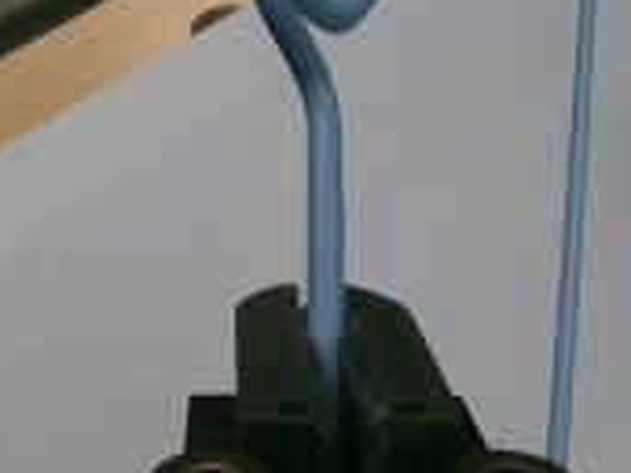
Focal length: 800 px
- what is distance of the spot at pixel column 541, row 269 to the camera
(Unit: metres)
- The spot at pixel column 541, row 269 sits about 0.400 metres away.
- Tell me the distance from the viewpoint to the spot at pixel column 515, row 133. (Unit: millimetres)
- It's 455 millimetres away.
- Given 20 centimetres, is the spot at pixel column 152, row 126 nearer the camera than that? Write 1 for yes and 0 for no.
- 0
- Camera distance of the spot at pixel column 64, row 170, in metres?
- Close to 0.439 metres.
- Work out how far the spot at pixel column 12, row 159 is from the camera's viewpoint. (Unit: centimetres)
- 44.4 centimetres, roughly.
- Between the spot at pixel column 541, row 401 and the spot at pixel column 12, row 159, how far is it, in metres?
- About 0.308 metres, straight-line.
